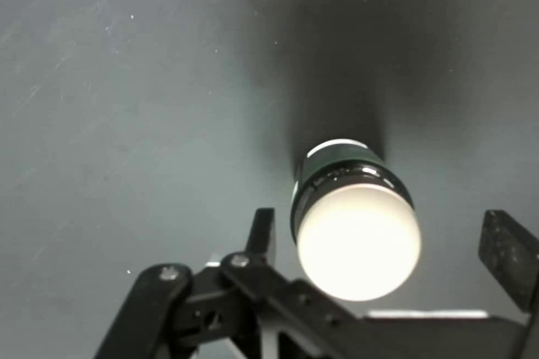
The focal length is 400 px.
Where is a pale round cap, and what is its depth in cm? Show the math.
Position in the image: (359, 238)
Edge pixels: (300, 261), (417, 224)
Size in the image = sqrt((417 - 300)^2 + (261 - 224)^2) = 123 px
Physical size ≈ 5.3 cm
Depth = focal length * physical size / size in the image = 400 * 5.3 / 123 = 17.2 cm
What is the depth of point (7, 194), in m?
0.29
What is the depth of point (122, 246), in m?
0.30
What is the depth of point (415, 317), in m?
0.10
